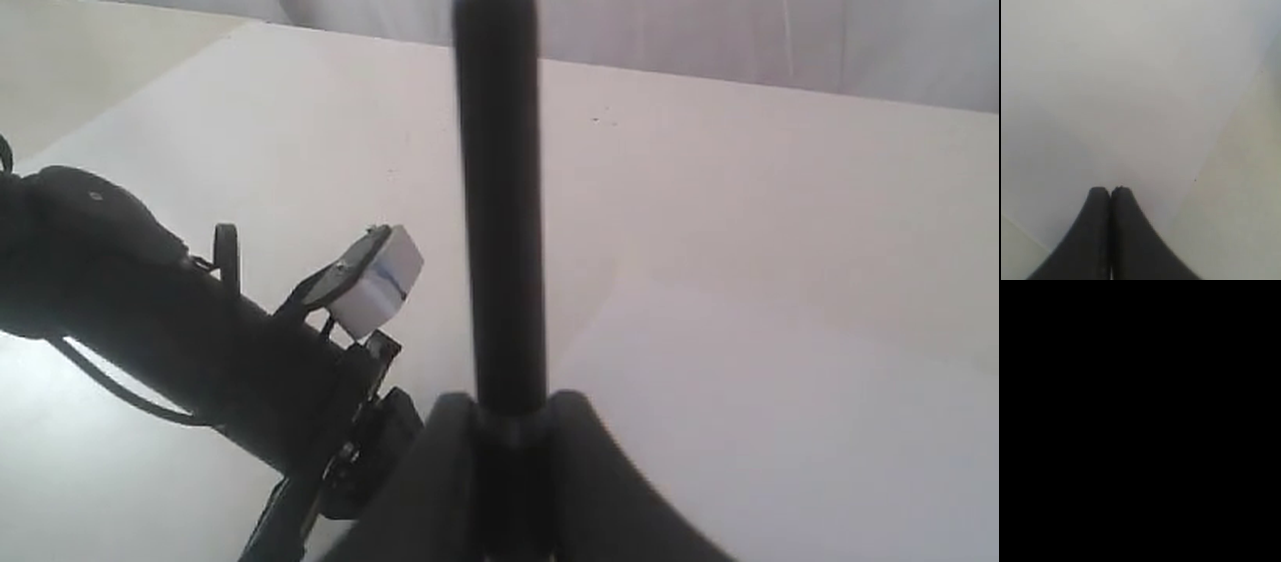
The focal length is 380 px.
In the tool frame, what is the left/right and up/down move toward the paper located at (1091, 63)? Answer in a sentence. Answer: The sideways and vertical offset from the gripper's axis to the paper located at (1091, 63) is 7 millimetres to the left and 39 millimetres up.
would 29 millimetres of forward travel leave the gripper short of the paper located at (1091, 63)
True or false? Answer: true
